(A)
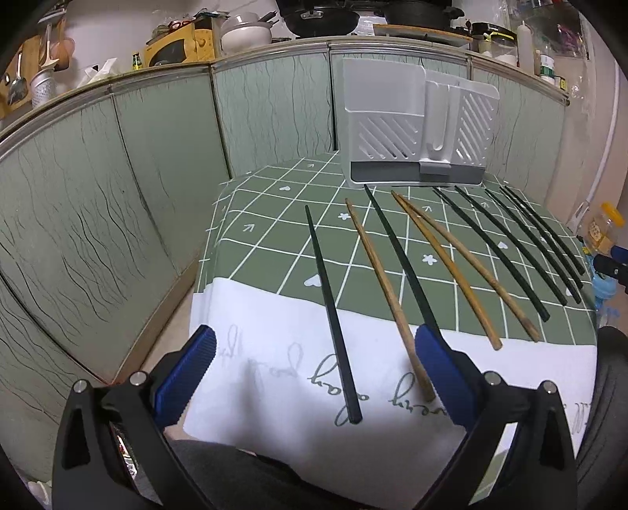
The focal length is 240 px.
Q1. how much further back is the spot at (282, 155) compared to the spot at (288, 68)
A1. 23.6 centimetres

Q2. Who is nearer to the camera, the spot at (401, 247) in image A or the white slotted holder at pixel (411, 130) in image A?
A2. the spot at (401, 247) in image A

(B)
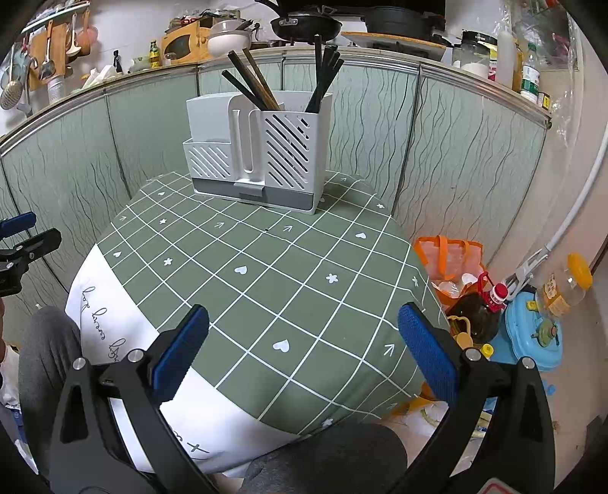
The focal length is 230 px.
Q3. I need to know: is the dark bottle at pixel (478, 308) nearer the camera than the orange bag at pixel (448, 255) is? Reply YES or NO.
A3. YES

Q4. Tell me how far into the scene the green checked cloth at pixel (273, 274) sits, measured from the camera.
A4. 27.8 centimetres

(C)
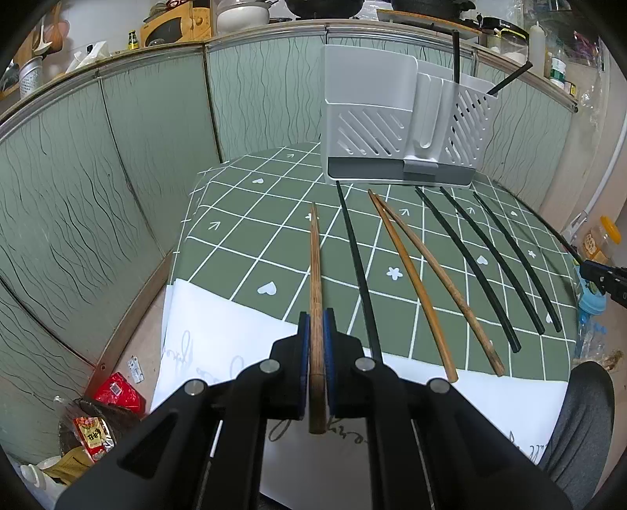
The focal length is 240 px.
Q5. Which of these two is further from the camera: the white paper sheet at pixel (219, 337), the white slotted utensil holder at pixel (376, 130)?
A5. the white slotted utensil holder

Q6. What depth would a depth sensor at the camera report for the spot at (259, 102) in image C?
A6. 70.0 centimetres

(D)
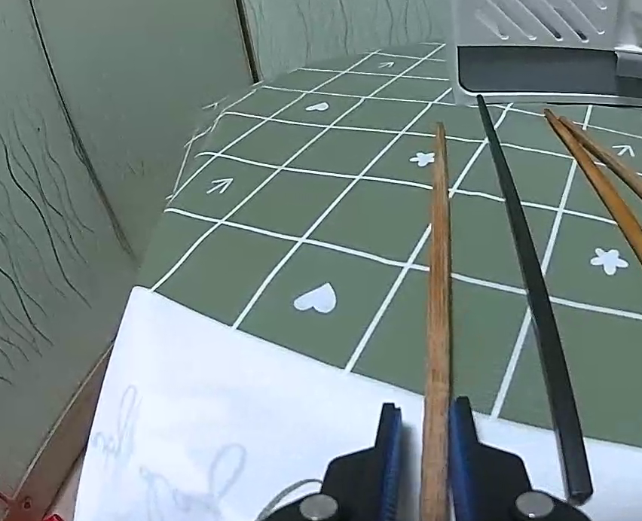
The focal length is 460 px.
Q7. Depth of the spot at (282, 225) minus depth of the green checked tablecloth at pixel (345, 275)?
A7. 3.5 centimetres

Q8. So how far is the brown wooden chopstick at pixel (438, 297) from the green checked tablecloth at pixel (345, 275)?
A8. 3.8 centimetres

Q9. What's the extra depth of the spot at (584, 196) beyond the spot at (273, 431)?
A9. 5.2 centimetres

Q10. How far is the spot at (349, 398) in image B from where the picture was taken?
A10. 18.5 centimetres

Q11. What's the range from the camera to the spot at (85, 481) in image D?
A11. 14.3 centimetres

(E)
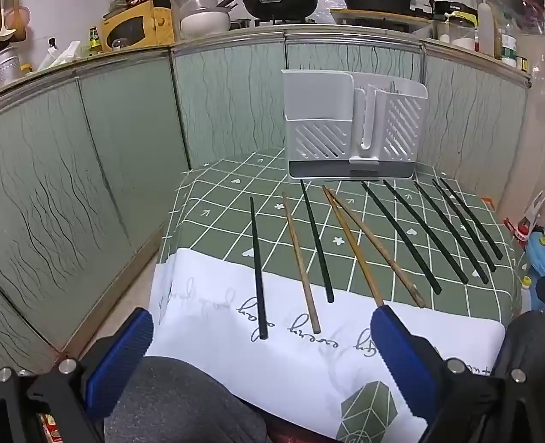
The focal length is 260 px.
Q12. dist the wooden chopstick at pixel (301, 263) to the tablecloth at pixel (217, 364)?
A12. 14.2 centimetres

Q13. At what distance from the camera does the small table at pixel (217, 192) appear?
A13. 42.6 centimetres

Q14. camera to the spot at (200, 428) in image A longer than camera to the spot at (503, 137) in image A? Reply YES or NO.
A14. NO

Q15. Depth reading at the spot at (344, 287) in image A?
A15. 19.6 centimetres

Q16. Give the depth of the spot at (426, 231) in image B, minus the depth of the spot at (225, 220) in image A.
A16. 45.9 centimetres

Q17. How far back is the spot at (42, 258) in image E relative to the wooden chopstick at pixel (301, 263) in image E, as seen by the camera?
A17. 18.4 centimetres

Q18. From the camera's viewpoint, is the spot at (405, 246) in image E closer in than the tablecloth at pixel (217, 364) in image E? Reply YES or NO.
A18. NO

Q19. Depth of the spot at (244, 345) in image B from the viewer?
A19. 20.8 centimetres

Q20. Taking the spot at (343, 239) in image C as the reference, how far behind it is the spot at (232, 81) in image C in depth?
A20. 40.9 centimetres

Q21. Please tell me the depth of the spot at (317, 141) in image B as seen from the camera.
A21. 29.2 centimetres

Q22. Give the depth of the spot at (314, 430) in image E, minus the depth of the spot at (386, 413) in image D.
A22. 5.7 centimetres

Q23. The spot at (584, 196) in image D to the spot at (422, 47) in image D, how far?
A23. 27.5 centimetres

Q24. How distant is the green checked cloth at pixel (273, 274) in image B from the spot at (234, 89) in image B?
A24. 84.7 centimetres

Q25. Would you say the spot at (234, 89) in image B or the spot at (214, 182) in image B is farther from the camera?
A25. the spot at (234, 89) in image B

